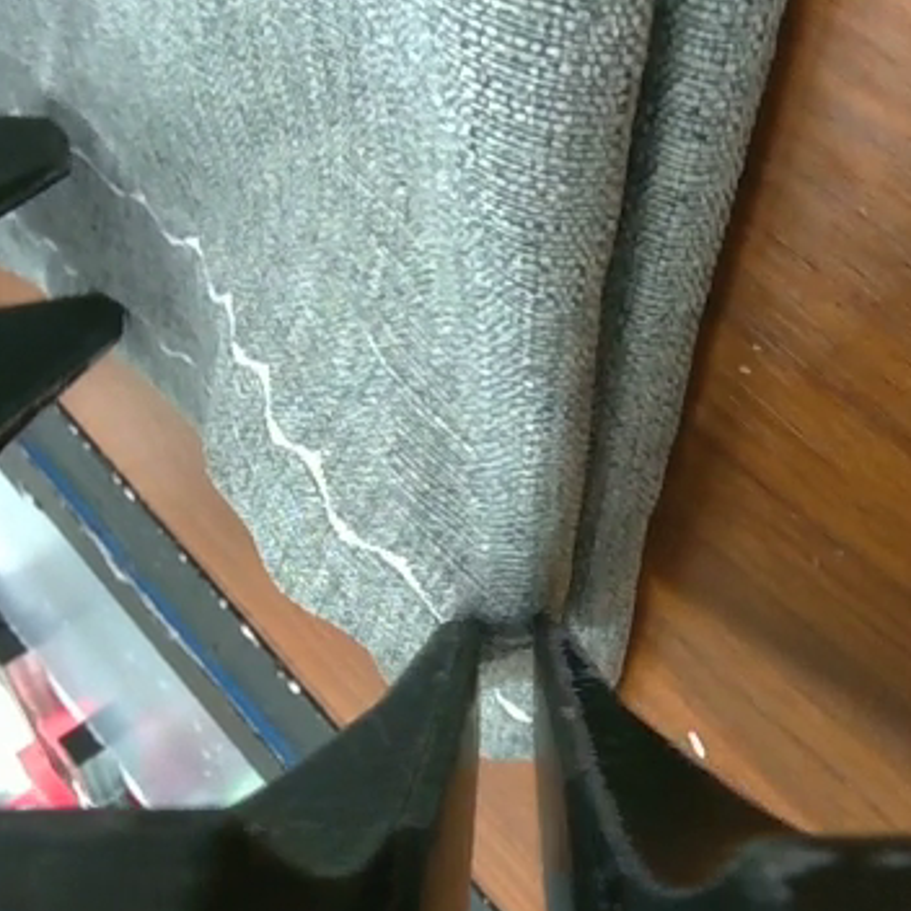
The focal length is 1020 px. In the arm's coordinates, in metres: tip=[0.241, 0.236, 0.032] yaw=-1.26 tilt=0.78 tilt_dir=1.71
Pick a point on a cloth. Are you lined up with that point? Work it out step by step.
Cloth: at (373, 65)
Going straight down, the gripper lands at: (509, 633)
Error right in the picture ~ -0.034 m
Error up in the picture ~ 0.070 m
Picture right, in the arm's axes = (cos(yaw), sin(yaw)) = (cos(-1.26), sin(-1.26)) = (0.306, -0.952)
Picture up, in the arm's axes = (-sin(yaw), cos(yaw)) = (0.952, 0.306)
Move = error right * picture right + error up * picture up = -0.034 * (0.306, -0.952) + 0.070 * (0.952, 0.306) = (0.056, 0.054) m
Goal = tip + move = (0.241, 0.236) + (0.056, 0.054) = (0.297, 0.290) m
Distance to move = sqrt(0.056**2 + 0.054**2) = 0.078 m
Lined up (within 0.02 m)? 0.078 >= 0.02, so no
